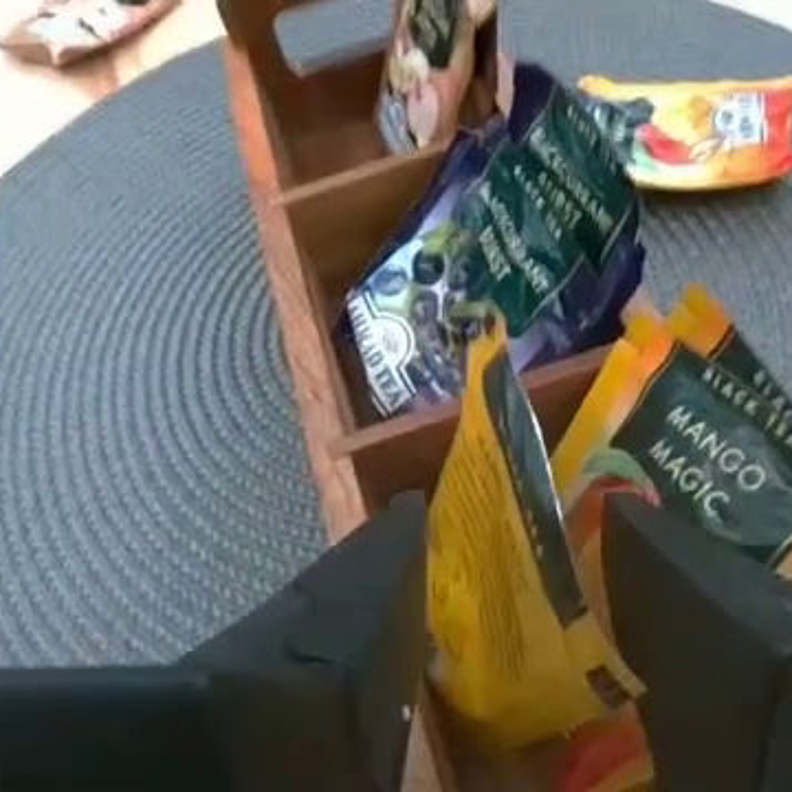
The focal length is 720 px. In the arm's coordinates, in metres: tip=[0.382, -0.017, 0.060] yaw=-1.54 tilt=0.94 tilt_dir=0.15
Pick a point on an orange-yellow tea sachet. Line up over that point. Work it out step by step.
Orange-yellow tea sachet: at (702, 133)
Going straight down, the gripper lands at: (522, 522)
Gap right in the image ≈ 0.063 m
Gap up in the image ≈ 0.157 m
Image right, in the arm's axes = (cos(yaw), sin(yaw)) = (cos(-1.54), sin(-1.54)) = (0.031, -1.000)
Image up, in the arm's axes = (-sin(yaw), cos(yaw)) = (1.000, 0.031)
Move = gap right × image right + gap up × image up = 0.063 × (0.031, -1.000) + 0.157 × (1.000, 0.031) = (0.159, -0.058) m
Target = tip + move = (0.382, -0.017) + (0.159, -0.058) = (0.541, -0.075) m
Length of the move = √(0.159² + (-0.058)²) = 0.169 m
Lined up before moving (within 0.02 m)? 0.169 ≥ 0.02, so no
